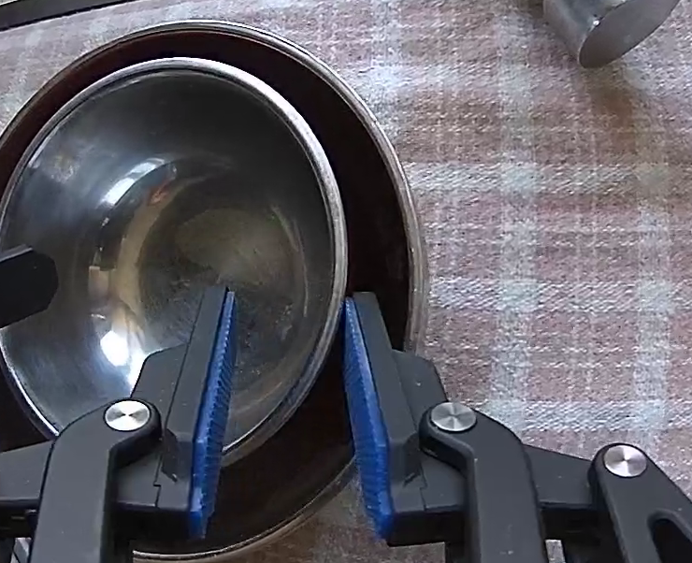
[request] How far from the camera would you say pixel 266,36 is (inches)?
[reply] approximately 5.3 inches
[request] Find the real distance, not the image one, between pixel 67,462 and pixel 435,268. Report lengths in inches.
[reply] approximately 5.6 inches
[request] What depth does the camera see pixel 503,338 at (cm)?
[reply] approximately 18.4 centimeters
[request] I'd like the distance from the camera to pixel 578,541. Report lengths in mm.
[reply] approximately 74 millimeters
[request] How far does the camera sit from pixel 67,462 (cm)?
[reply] approximately 6.9 centimeters
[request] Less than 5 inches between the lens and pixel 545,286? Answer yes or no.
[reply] no
